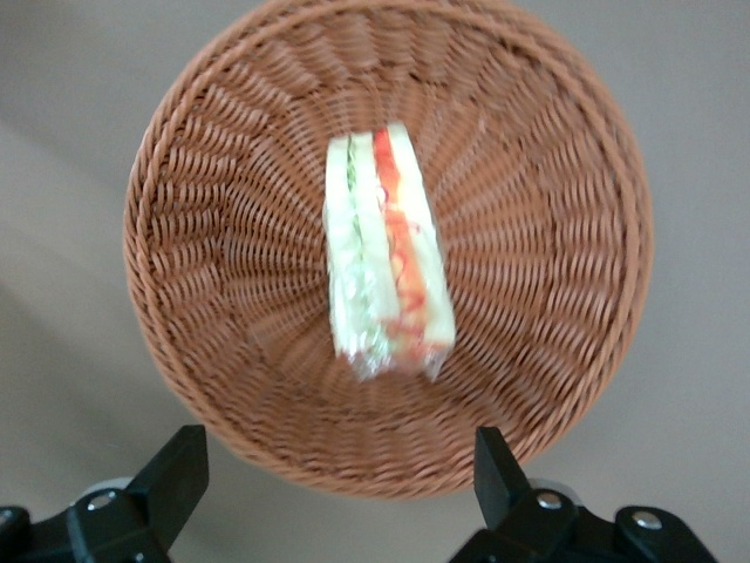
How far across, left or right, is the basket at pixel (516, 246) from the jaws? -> right: 4.0 inches
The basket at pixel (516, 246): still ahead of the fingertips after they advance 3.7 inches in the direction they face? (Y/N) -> Y
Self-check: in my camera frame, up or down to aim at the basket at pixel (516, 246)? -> up
